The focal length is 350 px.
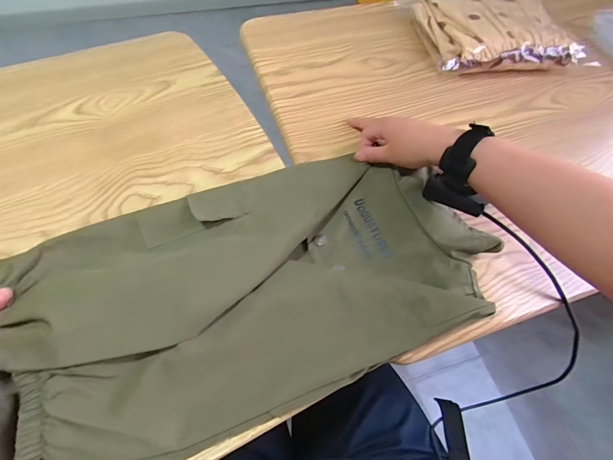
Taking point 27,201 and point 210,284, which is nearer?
point 210,284

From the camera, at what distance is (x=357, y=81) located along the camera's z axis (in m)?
0.558

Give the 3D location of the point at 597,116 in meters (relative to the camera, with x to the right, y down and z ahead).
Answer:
(0.456, -0.179, 0.578)

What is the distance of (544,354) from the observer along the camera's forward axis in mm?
1158

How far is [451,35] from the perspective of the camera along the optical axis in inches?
23.24

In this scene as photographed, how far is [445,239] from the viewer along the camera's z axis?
0.413 meters

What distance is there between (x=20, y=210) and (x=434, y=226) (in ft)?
1.606

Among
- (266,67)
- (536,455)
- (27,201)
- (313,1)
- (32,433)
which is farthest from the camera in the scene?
(313,1)

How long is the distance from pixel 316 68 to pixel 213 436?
521 mm

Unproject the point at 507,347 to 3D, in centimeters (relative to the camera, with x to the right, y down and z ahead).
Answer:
(64.3, 37.7, 118.1)

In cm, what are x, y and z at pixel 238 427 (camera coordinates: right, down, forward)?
(-6.3, 17.8, 32.0)

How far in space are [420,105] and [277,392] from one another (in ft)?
1.513

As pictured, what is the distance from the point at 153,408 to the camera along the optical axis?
0.306 m

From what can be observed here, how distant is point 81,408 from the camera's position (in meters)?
0.297

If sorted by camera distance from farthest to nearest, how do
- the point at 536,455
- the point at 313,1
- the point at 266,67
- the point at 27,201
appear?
1. the point at 313,1
2. the point at 536,455
3. the point at 266,67
4. the point at 27,201

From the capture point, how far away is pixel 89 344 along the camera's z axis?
303mm

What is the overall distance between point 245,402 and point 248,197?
0.208m

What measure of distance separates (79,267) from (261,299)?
7.25 inches

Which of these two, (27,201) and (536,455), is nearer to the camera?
(27,201)

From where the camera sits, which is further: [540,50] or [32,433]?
[540,50]

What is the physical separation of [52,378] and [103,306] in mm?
73

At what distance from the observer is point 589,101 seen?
59.4 cm

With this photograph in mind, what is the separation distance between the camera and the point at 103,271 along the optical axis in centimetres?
34.2
